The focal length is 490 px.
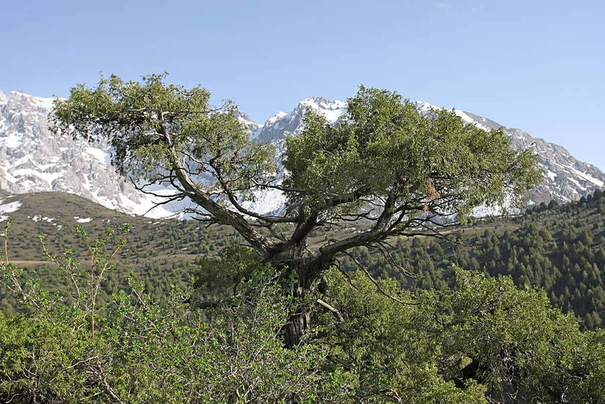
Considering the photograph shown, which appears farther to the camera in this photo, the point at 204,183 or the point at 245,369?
the point at 204,183

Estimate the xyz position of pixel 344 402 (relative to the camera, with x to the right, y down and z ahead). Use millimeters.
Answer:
(963, 4586, 11219)

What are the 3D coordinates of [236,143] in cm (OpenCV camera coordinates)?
(-211, -188, 1578)

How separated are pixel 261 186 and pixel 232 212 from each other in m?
1.35

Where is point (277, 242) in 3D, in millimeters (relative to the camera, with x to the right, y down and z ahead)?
(-892, 1454, 17781)

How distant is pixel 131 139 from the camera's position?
1548cm

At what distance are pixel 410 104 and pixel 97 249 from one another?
10.3 meters

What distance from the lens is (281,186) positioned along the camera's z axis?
16.4m

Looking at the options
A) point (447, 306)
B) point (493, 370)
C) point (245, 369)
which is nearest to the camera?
point (245, 369)

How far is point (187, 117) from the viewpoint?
50.5ft

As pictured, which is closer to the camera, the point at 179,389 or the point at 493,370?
the point at 179,389

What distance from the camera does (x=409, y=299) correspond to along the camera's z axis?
20.3 m

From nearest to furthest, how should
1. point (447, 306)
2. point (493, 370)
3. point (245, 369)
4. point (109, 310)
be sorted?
point (245, 369), point (109, 310), point (493, 370), point (447, 306)

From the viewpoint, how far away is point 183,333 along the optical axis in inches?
409

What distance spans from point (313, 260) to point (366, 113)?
4.95 meters

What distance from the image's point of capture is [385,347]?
17031 millimetres

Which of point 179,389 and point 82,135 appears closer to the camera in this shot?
point 179,389

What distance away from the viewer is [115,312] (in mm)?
11445

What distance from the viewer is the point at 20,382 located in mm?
12359

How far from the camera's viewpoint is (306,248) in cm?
1745

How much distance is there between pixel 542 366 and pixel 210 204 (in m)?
10.7

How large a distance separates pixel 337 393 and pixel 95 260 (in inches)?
222

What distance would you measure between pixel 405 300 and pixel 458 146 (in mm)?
8663
